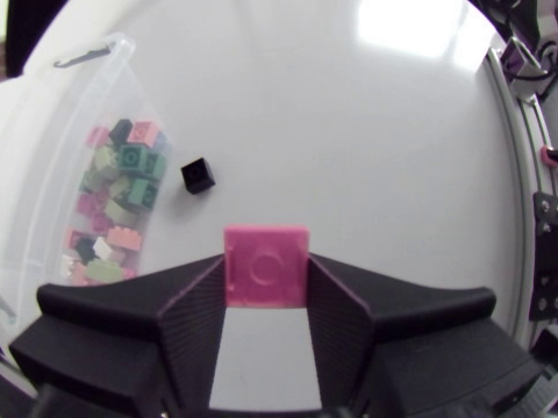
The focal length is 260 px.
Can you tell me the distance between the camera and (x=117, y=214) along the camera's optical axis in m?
0.238

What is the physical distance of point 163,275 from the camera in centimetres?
6.9

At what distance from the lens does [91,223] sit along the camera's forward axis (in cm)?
19.5

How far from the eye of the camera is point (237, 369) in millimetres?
247

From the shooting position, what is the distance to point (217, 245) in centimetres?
28.8

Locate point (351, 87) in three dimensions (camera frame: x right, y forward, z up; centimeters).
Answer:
(10.2, 32.5, 16.5)

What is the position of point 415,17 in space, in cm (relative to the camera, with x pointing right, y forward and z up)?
(27.2, 35.8, 36.0)

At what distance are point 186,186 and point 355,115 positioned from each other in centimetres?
22.6

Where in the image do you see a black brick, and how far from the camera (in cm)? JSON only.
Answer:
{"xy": [199, 174], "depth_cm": 29.3}

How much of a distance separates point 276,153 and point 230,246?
226 mm

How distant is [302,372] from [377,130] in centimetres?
29.3

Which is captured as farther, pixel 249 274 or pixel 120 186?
pixel 120 186

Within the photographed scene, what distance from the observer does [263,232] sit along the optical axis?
0.100 m

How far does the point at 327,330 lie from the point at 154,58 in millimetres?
524

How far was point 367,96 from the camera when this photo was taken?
31.8cm

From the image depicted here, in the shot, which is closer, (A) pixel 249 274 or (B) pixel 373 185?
(A) pixel 249 274

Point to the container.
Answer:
(27, 174)

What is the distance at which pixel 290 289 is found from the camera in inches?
3.92

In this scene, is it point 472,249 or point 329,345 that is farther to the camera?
point 472,249

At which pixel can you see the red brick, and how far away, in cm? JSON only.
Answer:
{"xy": [266, 266], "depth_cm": 9.9}
